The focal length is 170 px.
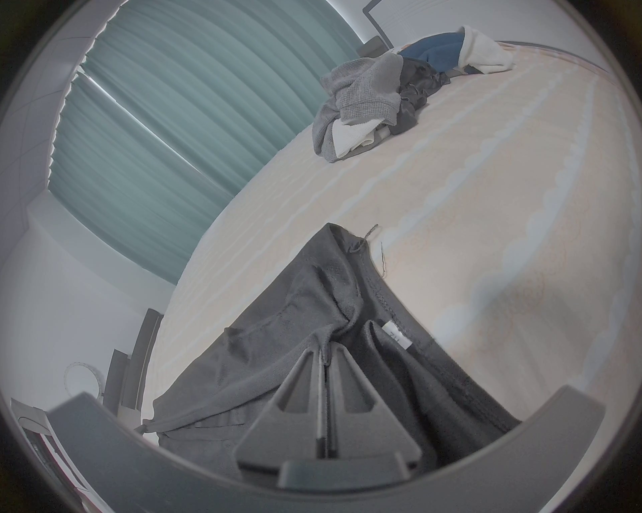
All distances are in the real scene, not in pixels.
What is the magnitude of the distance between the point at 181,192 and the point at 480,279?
1.94m

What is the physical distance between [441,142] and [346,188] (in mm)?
128

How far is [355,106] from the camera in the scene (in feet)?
0.63

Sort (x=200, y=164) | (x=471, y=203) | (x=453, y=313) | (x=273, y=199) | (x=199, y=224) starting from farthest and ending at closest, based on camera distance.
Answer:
(x=199, y=224), (x=200, y=164), (x=273, y=199), (x=471, y=203), (x=453, y=313)

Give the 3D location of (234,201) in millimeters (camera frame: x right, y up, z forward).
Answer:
(-535, 342, 986)

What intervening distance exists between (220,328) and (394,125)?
0.40 meters

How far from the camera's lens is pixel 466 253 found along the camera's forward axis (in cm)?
8.9

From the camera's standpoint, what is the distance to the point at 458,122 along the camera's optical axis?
0.470ft

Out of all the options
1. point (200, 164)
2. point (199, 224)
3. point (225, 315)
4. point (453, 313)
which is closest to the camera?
point (453, 313)

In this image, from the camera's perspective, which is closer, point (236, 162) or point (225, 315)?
point (225, 315)

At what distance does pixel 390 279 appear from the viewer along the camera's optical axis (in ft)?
0.38

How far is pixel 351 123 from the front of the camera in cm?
21.9

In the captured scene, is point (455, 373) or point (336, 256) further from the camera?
point (336, 256)

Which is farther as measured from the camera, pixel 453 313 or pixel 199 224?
pixel 199 224

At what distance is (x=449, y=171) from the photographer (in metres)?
0.12

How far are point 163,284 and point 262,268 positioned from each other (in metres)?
2.58

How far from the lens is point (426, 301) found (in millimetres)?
92

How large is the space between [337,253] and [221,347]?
0.19 metres

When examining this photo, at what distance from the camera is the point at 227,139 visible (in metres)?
1.12

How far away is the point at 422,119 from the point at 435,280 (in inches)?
9.95

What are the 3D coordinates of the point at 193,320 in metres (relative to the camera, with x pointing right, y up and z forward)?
(-0.308, -0.155, 0.349)

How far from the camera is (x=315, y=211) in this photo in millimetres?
231

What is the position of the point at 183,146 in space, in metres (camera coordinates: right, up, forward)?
(-1.129, 0.906, 1.044)
